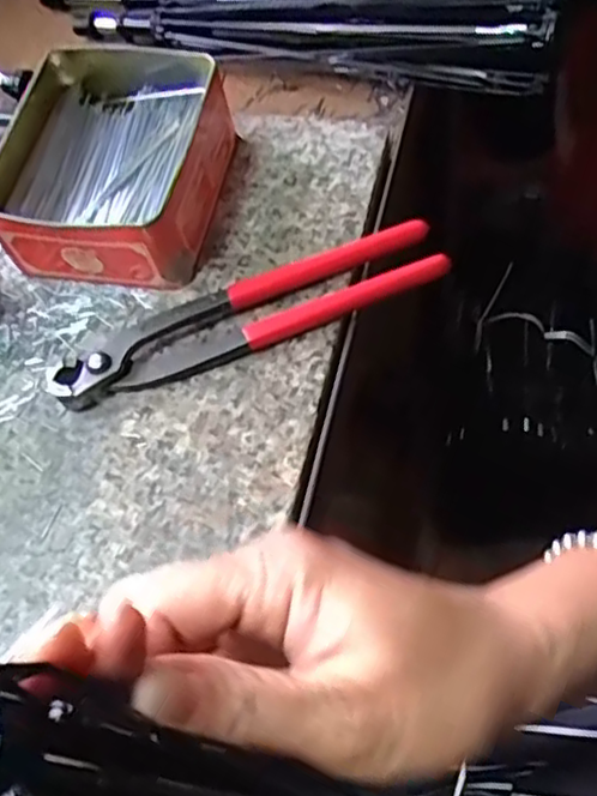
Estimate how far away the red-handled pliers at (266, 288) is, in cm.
38.2
